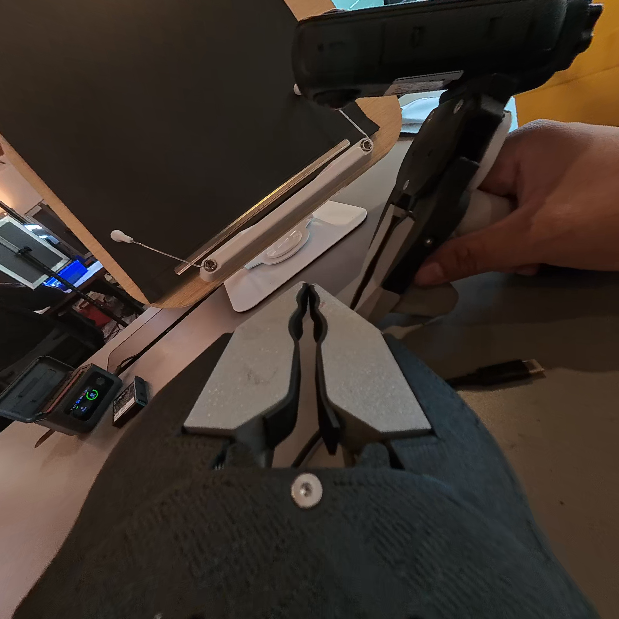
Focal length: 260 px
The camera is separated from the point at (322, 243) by 35.4cm.
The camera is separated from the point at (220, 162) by 25.1cm.
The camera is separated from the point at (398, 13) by 10.6cm.
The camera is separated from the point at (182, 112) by 24.7cm.
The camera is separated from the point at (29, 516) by 27.1cm.
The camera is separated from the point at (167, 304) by 24.8cm.
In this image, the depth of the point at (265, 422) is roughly 6.7cm.
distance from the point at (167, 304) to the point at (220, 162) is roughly 14.6cm
